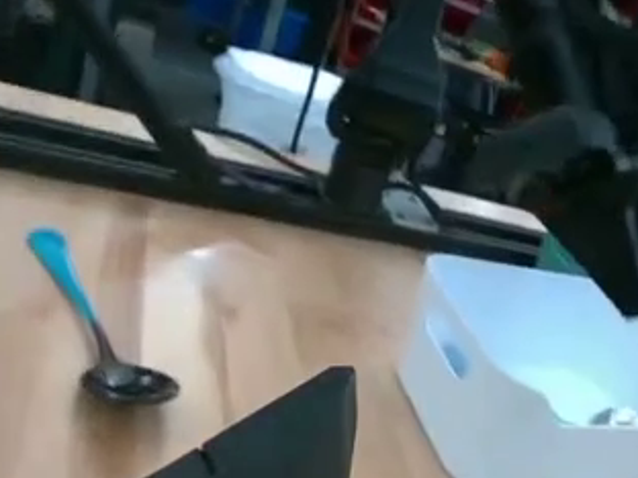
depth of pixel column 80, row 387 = 35.4 centimetres
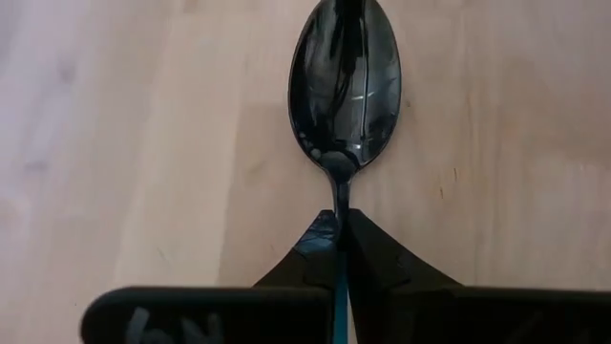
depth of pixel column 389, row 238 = 8.3 centimetres
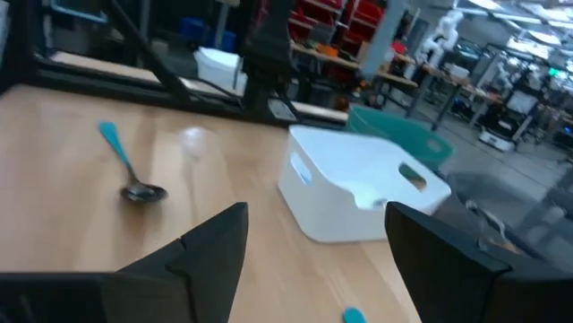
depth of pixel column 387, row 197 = 44.7 centimetres
